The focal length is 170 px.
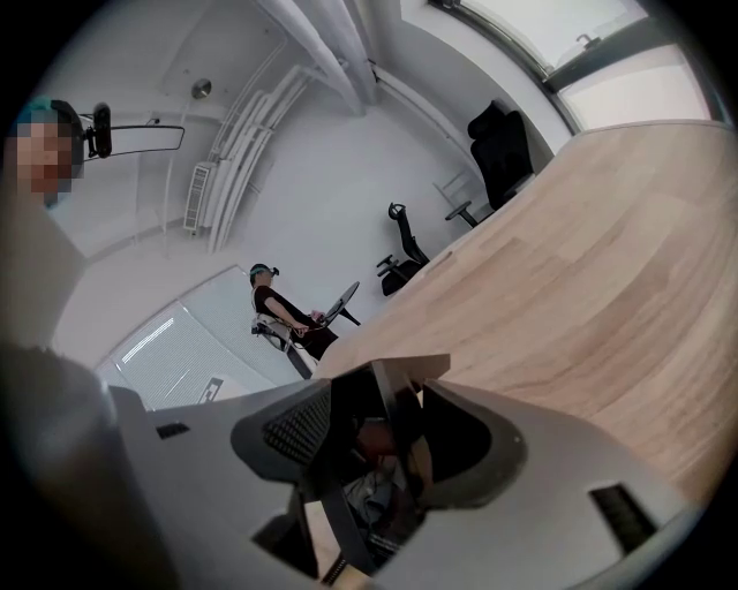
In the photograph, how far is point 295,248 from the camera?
2399mm

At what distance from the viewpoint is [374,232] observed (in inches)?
84.15

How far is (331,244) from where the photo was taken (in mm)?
2296

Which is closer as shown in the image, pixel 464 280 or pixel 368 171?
pixel 464 280

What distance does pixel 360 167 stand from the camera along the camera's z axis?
181.6cm

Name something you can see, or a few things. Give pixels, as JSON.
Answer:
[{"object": "telephone", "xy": [386, 403]}]

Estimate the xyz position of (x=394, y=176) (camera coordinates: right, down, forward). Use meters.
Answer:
(0.273, -1.397, 1.805)

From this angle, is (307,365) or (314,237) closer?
(307,365)

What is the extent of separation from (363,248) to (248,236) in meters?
1.972

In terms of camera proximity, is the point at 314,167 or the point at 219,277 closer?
the point at 314,167

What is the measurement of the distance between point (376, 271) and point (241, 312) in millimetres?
2011

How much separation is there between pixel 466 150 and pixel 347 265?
191.3cm

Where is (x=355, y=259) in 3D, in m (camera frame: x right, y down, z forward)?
(-0.215, -0.493, 2.334)

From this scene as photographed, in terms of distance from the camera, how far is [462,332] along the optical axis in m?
0.265

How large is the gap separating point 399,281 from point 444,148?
161.9cm

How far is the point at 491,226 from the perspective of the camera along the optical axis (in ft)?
1.303

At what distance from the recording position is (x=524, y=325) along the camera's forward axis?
0.179 meters

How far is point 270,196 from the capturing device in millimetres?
2124
